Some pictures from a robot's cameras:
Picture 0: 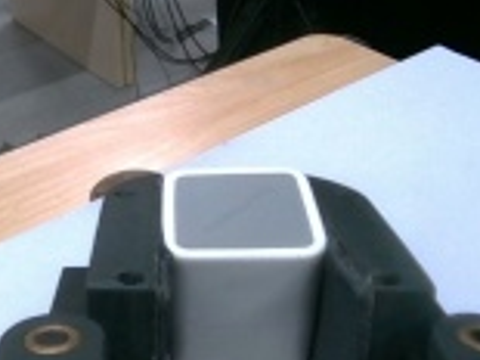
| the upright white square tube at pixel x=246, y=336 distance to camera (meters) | 0.091 |
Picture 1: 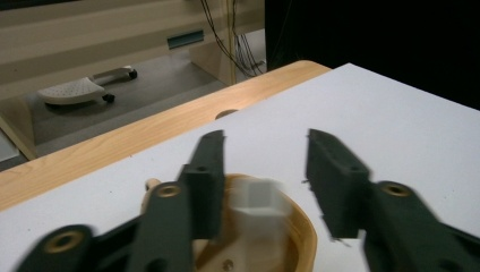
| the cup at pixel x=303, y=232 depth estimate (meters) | 0.115 |
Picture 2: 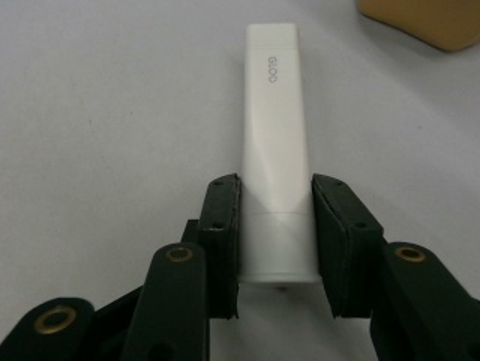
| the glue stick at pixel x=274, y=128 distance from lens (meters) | 0.087 |
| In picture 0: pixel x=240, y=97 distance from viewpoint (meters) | 0.463 |
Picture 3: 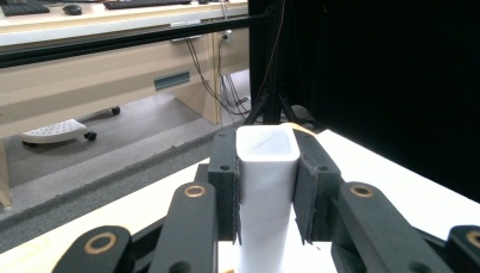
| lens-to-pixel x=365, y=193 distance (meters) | 0.071 |
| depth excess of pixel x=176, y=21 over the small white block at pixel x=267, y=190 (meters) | 1.121 |
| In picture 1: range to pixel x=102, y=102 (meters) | 1.559 |
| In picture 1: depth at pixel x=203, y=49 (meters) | 1.709 |
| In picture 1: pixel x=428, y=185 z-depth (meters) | 0.233 |
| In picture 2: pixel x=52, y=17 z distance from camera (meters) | 0.141 |
